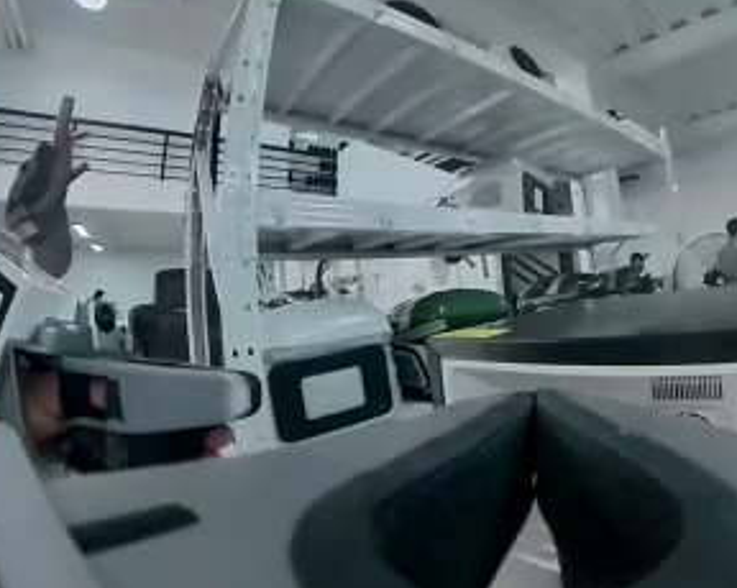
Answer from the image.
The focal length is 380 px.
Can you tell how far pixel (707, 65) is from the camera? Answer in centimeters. 189.1 cm.
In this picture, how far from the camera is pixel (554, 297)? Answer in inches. It's about 54.1 in away.
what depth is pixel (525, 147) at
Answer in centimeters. Roughly 148.5 cm from the viewpoint.
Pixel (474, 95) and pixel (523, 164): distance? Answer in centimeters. My estimate is 27.4 cm.
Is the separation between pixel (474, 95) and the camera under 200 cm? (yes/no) yes
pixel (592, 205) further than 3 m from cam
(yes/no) no
